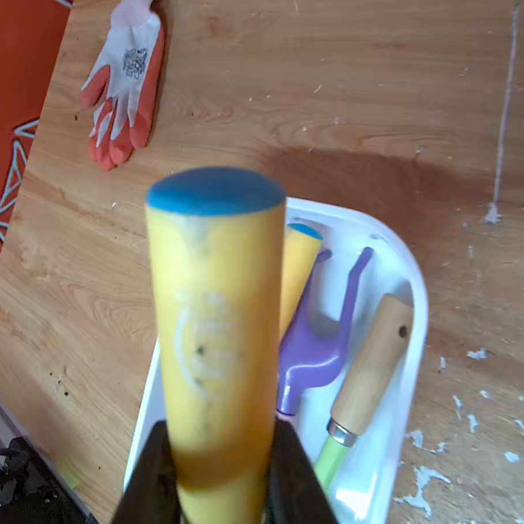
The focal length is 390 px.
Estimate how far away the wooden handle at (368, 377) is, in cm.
21.7
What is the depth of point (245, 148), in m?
0.343
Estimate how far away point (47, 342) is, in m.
0.461
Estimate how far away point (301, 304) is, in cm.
26.4
